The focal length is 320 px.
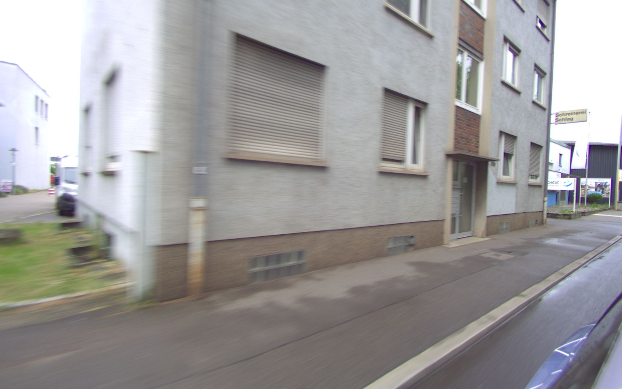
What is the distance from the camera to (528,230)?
11.2 metres

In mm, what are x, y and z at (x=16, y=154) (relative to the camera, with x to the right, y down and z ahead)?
(-25952, -3124, 28692)

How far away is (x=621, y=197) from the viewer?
86.2ft

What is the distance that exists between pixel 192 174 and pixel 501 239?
28.9 feet

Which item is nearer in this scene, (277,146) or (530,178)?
(277,146)

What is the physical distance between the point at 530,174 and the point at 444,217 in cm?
664

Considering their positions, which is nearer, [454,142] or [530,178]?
[454,142]

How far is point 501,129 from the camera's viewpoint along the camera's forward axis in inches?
399

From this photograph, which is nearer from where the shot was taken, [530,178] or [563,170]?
[530,178]

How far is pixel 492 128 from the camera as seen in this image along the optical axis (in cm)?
965

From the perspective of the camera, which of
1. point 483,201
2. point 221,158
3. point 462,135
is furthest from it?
point 483,201

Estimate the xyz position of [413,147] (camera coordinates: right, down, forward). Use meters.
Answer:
(2.37, -0.94, 7.16)

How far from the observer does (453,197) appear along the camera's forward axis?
28.2ft

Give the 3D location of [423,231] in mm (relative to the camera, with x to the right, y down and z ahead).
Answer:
(2676, 912, 7398)

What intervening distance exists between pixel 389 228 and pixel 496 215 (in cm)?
575

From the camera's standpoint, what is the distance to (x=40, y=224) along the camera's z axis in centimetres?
1007

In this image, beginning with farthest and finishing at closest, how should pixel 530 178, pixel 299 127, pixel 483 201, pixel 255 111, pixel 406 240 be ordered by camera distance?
pixel 530 178 → pixel 483 201 → pixel 406 240 → pixel 299 127 → pixel 255 111

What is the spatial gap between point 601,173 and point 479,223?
29913 mm

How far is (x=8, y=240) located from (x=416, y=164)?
29.2 feet

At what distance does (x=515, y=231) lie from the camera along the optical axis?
11.0 metres

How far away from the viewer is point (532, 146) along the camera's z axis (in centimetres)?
1217

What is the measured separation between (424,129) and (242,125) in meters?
4.75

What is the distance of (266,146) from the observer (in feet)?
15.4
